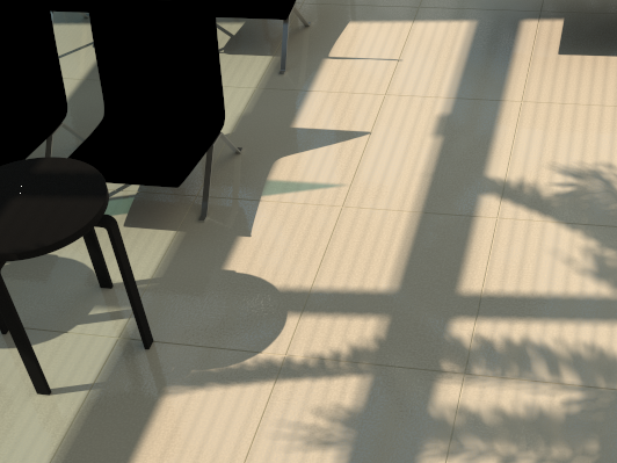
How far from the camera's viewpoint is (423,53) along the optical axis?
6645 mm

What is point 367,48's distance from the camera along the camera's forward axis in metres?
6.78

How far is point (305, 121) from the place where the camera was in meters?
6.16

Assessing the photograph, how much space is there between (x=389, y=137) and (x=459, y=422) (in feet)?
7.29

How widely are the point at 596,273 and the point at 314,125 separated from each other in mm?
2030

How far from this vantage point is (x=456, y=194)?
542 centimetres

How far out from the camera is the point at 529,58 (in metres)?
6.47

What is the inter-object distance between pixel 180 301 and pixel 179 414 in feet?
2.49

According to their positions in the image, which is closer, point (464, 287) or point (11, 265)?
point (464, 287)

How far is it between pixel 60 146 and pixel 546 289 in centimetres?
306

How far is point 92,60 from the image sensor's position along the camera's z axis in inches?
276

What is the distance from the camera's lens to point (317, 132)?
6.04 m

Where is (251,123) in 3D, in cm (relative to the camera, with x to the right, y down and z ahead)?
(-33, -62, 619)

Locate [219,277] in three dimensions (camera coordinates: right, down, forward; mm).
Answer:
(-439, 235, 5081)

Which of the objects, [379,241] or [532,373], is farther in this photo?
[379,241]

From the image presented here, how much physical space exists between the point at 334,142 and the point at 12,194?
2.09 meters

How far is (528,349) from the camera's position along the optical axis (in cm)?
445

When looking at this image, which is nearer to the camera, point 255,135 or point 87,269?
point 87,269

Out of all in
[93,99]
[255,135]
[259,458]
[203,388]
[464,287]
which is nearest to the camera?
[259,458]

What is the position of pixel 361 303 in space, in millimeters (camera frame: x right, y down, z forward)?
(251, 342, 4813)

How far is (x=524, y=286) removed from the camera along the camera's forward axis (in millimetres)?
4786

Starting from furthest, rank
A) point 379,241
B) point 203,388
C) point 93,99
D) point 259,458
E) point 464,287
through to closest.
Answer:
point 93,99 > point 379,241 > point 464,287 > point 203,388 > point 259,458

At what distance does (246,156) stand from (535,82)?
5.92 ft
